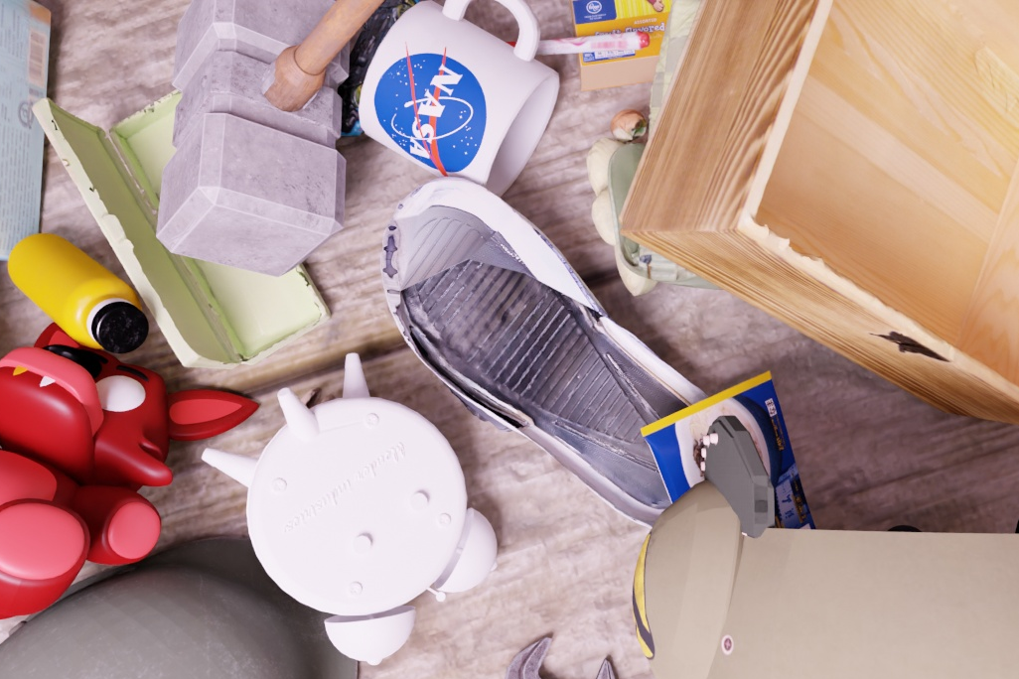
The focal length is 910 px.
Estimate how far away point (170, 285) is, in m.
0.533
